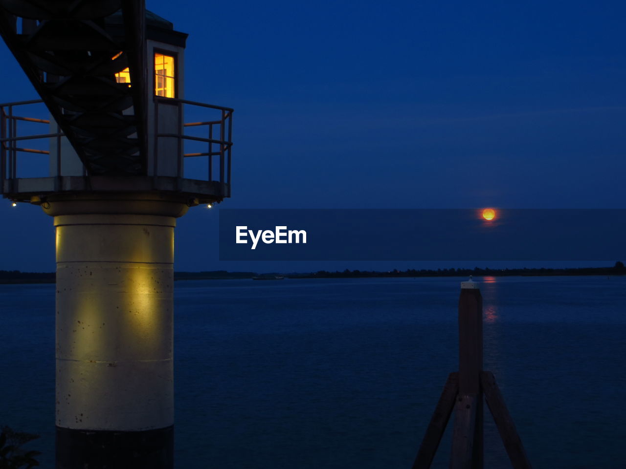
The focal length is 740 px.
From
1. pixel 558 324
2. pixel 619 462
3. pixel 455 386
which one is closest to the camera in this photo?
pixel 455 386

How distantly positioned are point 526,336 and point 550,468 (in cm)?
4100

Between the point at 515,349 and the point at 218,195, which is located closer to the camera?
the point at 218,195

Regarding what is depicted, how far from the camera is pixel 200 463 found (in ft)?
64.3

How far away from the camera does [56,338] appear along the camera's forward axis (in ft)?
34.6

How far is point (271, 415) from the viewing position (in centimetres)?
2611

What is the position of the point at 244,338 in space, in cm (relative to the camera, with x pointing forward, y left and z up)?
(5891, 540, -827)

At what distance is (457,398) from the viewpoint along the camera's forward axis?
8.91m

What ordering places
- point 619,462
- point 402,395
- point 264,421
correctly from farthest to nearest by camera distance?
point 402,395, point 264,421, point 619,462

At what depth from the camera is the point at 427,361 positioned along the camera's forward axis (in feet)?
141

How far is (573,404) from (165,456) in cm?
2206

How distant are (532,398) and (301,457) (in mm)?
13592

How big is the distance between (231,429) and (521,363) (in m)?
23.3

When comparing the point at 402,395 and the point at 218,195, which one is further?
the point at 402,395

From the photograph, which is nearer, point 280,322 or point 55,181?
point 55,181

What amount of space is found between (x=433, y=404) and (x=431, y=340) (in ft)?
92.4

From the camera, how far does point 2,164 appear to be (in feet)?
33.9

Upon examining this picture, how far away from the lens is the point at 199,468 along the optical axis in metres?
19.1

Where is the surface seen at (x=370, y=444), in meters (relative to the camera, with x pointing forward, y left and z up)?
(21.66, -1.67, -6.12)

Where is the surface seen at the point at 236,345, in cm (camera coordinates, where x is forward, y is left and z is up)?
(5300, 542, -793)

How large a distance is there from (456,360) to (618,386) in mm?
11090

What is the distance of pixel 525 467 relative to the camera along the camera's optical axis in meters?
9.06

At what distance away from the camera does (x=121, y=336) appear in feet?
32.7
